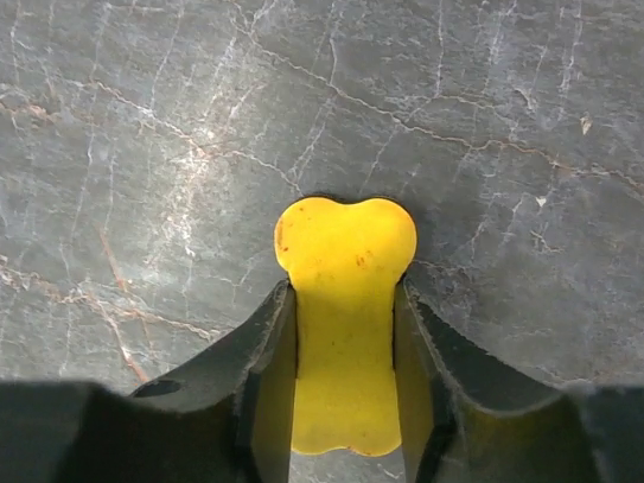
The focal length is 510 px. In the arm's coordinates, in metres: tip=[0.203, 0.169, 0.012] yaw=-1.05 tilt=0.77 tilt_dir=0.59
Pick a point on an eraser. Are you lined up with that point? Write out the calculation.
Eraser: at (348, 255)
Where the gripper would land if it went straight down: (347, 290)
Error right in the picture ≈ 0.001 m
Error up in the picture ≈ 0.013 m
Picture right, in the arm's axes = (cos(yaw), sin(yaw)) = (cos(-1.05), sin(-1.05)) = (0.498, -0.867)
Picture up, in the arm's axes = (-sin(yaw), cos(yaw)) = (0.867, 0.498)
Move = error right * picture right + error up * picture up = 0.001 * (0.498, -0.867) + 0.013 * (0.867, 0.498) = (0.012, 0.006) m
Goal = tip + move = (0.203, 0.169) + (0.012, 0.006) = (0.215, 0.175) m
Length of the move = sqrt(0.012^2 + 0.006^2) = 0.013 m
Lined up (within 0.02 m)? 0.013 < 0.02, so yes
